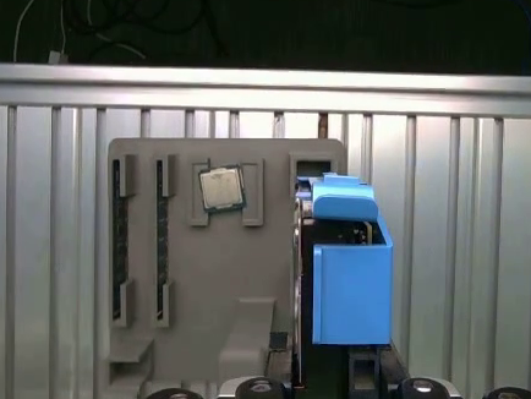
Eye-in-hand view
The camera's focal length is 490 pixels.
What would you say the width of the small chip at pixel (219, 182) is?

approximately 3.5cm

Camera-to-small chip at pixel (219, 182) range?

approximately 41.3cm

